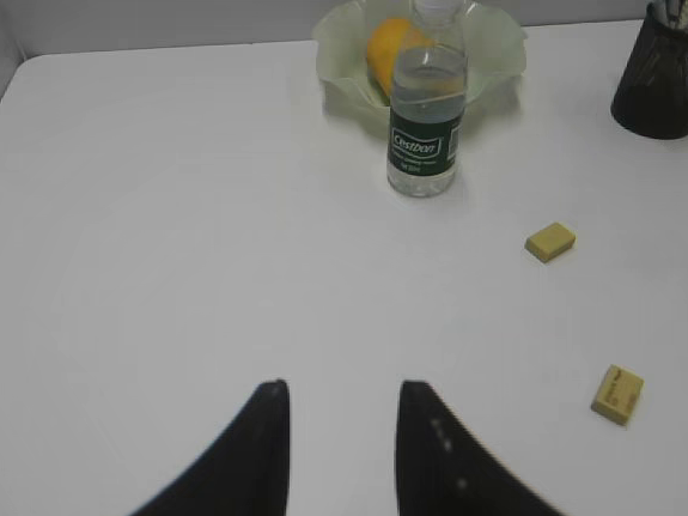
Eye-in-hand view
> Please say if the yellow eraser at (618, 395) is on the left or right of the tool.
Right, judging by the image.
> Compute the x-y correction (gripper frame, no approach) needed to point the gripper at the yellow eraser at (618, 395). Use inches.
It's 6.8 inches to the right and 5.2 inches down in the gripper's frame.
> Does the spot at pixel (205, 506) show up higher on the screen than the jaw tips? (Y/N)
N.
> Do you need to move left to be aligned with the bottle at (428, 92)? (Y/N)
N
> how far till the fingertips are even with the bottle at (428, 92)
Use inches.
Close to 13.8 inches.
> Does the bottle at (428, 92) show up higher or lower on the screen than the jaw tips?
The bottle at (428, 92) is higher in the photo.
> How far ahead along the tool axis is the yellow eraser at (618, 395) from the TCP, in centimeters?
The yellow eraser at (618, 395): 21.2 centimeters.
